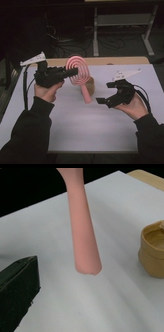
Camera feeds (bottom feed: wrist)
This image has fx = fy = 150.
The distance between the lens and pixel [120, 177] is 0.53 metres.
Looking through the camera, pixel [148, 235] is about 0.25 metres away.
The camera sees pixel [155, 289] at a depth of 0.24 metres.
The z-distance from the camera to pixel [93, 321] is 0.23 metres.
Between pixel [19, 272] and pixel [40, 311], the lens is nearest to pixel [19, 272].
In camera coordinates, pixel [117, 296] has a depth of 0.25 metres.
